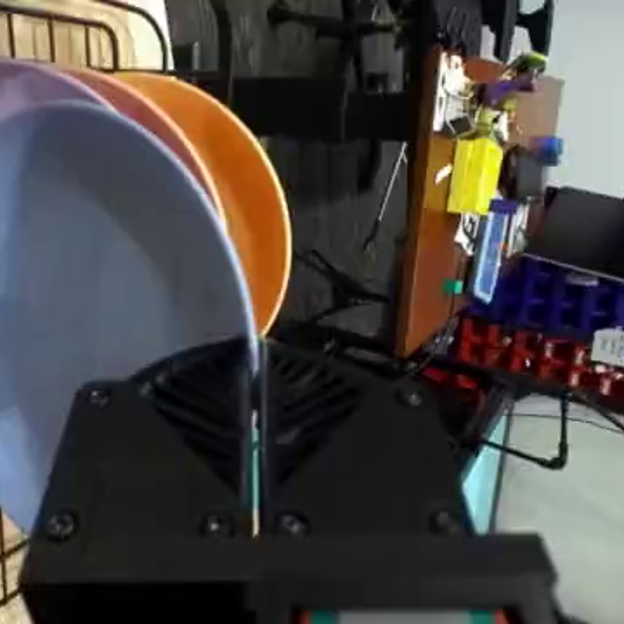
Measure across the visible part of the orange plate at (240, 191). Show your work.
Real size ≈ 12.3 cm
Opposite edges: (168, 76), (286, 286)
Size in pixels = √((286 − 168)² + (286 − 76)²) = 241 px
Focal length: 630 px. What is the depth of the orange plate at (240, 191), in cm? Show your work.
Depth = focal length × real size ÷ size in pixels = 630 × 12.3 ÷ 241 = 32.2 cm
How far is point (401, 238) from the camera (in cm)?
388.0
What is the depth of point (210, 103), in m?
0.321
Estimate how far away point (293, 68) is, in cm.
239.8
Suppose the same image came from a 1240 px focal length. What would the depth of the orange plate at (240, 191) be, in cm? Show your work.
Depth = focal length × real size ÷ size in pixels = 1240 × 12.3 ÷ 241 = 63.3 cm
